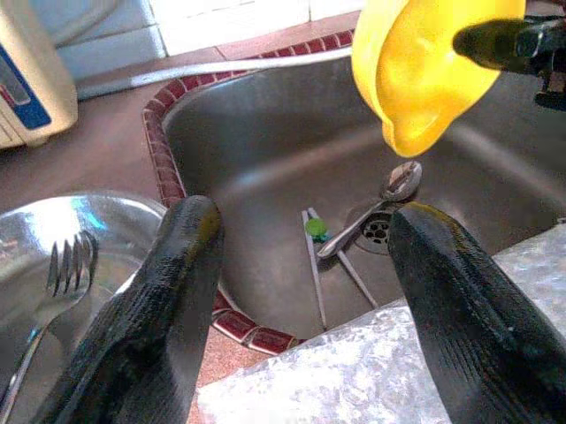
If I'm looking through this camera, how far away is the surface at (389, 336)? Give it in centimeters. 11.8
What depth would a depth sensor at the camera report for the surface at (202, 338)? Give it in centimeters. 8.3
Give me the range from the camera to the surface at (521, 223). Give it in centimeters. 40.4
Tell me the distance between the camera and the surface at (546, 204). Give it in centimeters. 40.6
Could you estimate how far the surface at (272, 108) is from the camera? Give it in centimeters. 42.7
